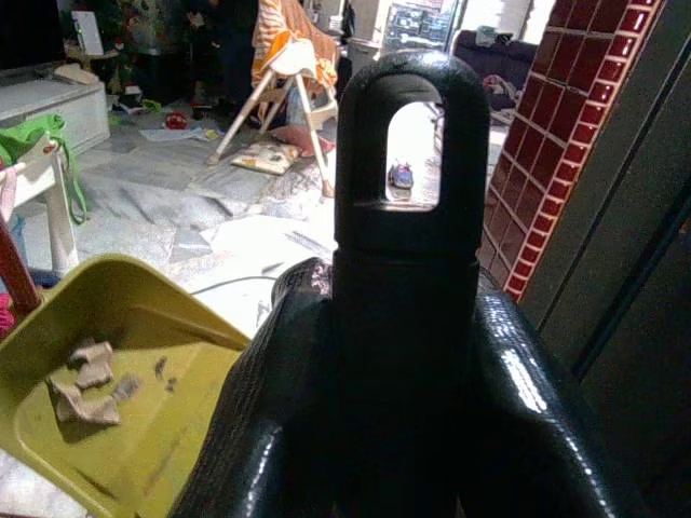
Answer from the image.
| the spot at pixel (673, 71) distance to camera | 34.3 cm |
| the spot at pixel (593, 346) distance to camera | 47.7 cm |
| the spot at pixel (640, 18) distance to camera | 34.6 cm |
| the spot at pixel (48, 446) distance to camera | 47.9 cm |
